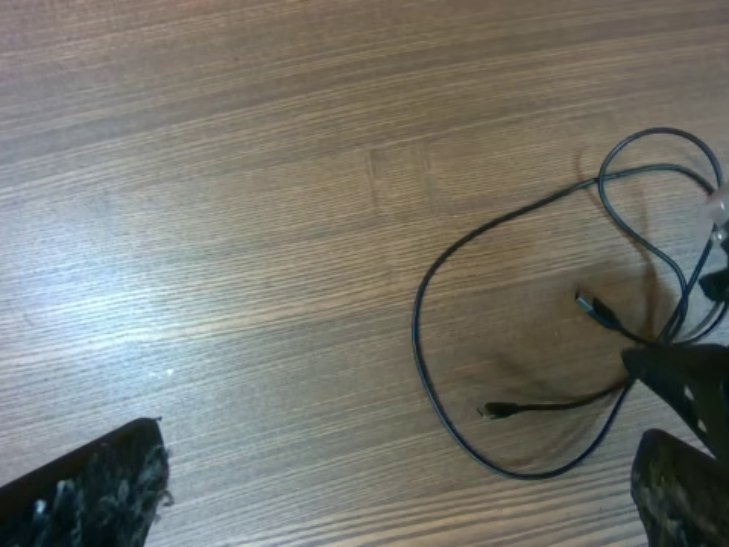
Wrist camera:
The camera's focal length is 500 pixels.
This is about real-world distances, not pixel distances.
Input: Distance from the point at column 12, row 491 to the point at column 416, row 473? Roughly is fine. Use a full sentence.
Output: Measured point to point, the point at column 416, row 473 and the point at column 12, row 491 are 264 mm apart.
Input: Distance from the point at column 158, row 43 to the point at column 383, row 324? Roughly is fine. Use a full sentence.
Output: Measured point to point, the point at column 383, row 324 and the point at column 158, row 43 are 231 mm apart.
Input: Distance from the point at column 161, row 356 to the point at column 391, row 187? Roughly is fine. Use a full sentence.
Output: Measured point to point, the point at column 391, row 187 and the point at column 161, row 356 are 175 mm apart.
